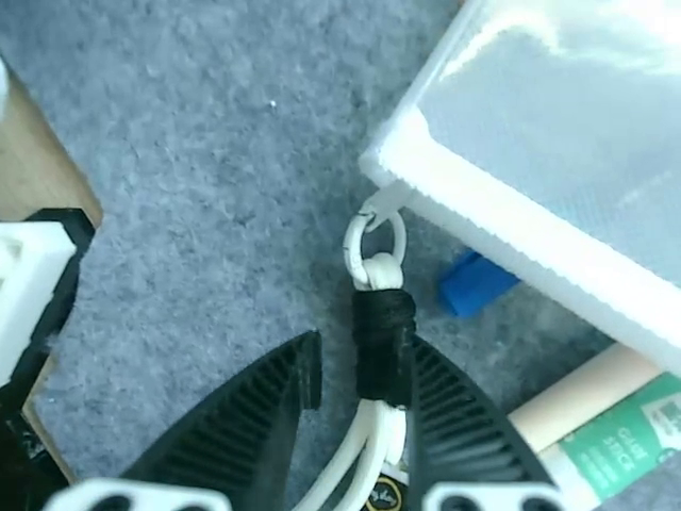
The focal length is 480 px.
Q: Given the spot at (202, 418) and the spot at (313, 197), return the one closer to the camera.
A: spot at (202, 418)
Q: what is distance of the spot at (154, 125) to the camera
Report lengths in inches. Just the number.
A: 5.4
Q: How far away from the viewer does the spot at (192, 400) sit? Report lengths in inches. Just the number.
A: 5.7
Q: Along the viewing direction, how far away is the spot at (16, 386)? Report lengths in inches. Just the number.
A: 5.6
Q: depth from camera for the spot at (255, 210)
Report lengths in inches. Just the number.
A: 5.5
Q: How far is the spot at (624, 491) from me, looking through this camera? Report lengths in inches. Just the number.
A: 5.6
